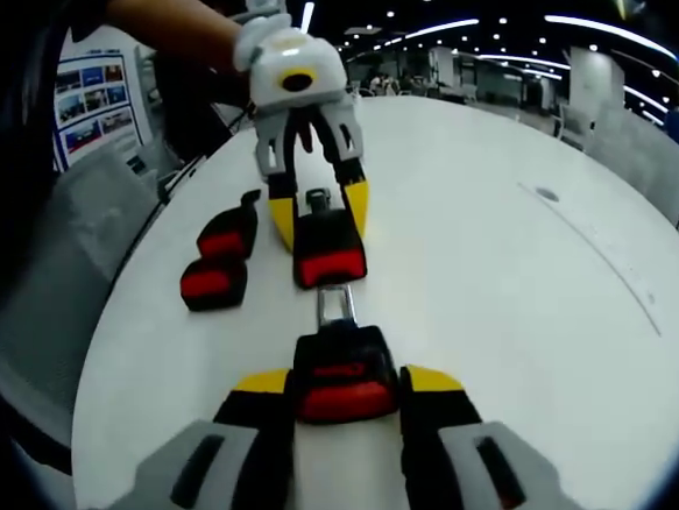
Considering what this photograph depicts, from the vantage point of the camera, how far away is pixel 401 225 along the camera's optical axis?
9.06 inches

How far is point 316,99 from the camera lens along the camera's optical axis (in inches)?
6.97

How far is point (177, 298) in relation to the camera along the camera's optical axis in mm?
189

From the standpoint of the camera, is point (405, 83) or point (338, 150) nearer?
point (338, 150)

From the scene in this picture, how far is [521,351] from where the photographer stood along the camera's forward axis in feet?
0.381

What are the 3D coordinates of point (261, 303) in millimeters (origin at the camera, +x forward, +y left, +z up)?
(175, 59, -36)

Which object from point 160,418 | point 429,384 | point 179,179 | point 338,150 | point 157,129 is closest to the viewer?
point 429,384

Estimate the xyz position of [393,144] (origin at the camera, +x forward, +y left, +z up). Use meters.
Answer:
(0.439, -0.104, 0.215)

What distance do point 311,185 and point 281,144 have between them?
13.0 cm

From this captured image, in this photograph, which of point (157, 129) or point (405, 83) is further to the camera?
point (405, 83)

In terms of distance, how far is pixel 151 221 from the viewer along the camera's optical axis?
0.334 meters

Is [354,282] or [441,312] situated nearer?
[441,312]

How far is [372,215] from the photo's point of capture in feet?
0.811

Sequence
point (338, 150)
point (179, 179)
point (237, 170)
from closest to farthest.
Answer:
point (338, 150), point (237, 170), point (179, 179)

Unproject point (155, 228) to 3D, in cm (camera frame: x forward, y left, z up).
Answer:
(31.3, 29.5, 4.4)

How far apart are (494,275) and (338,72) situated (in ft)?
0.646

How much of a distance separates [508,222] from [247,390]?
26.9 cm

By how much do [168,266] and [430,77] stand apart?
253.11 inches

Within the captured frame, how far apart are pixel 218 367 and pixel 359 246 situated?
0.418 feet

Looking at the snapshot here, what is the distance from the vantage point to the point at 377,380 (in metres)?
0.098

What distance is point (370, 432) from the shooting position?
10.0 centimetres

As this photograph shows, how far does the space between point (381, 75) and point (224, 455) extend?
268.26 inches

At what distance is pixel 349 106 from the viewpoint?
0.189 m
